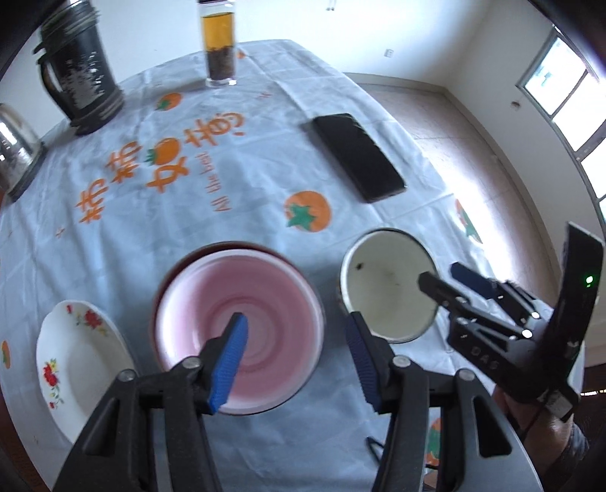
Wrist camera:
Give me the range from the camera to pixel (376, 82).
Answer: Approximately 181.2 cm.
What's the camera depth reading for pixel (334, 210)?
Answer: Approximately 26.0 cm.
is pixel (278, 412) more distant from the lens than pixel (289, 362)
True or false?
Answer: True.
I need to know: is pixel (360, 428) over 10 cm from the camera? True or false?
Answer: True.
Could you tell me how far apart pixel (278, 412) and pixel (376, 82) really are?
Answer: Approximately 272.5 cm.
Pixel (467, 112) is how far from the camera?
Answer: Approximately 193.0 cm.
Give me the depth of pixel (421, 270).
Answer: Approximately 20.5 cm.
Tell me the distance between pixel (334, 210) and pixel (360, 428).
Answer: Approximately 24.4 cm.
